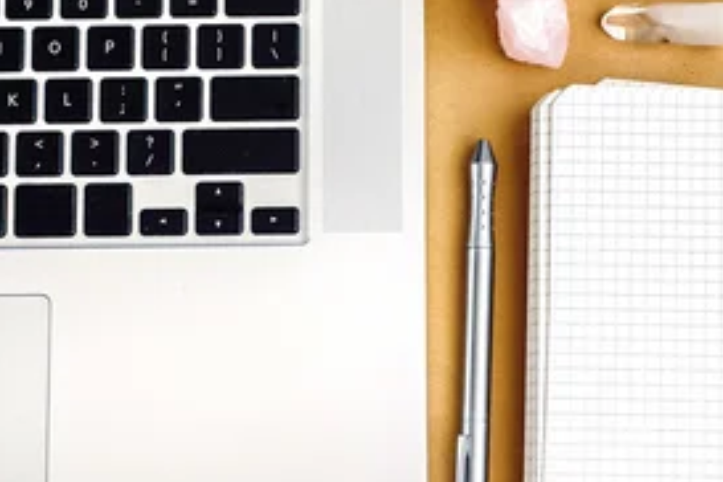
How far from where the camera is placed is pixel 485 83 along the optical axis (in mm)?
695

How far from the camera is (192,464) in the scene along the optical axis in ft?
2.10

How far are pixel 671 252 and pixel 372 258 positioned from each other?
0.46ft

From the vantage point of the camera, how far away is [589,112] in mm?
658

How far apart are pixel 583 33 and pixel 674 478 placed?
0.73 feet

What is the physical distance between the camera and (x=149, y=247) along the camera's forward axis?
0.65m

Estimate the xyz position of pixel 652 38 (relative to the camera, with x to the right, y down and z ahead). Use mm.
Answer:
(144, -100, 688)

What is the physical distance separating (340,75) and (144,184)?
10 centimetres

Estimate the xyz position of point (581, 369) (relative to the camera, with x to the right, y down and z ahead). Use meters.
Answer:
(0.10, 0.06, 0.65)

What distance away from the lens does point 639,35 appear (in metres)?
0.69

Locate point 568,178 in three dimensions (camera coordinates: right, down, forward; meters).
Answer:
(0.10, -0.03, 0.66)

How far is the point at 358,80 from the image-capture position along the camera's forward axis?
66 centimetres

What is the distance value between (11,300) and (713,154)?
1.10 feet

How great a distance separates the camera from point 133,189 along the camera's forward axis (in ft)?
2.13

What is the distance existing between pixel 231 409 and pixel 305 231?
0.09 meters

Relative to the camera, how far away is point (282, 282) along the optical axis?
0.65 meters

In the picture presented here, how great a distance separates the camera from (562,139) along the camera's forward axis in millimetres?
659

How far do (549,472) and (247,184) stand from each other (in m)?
0.19
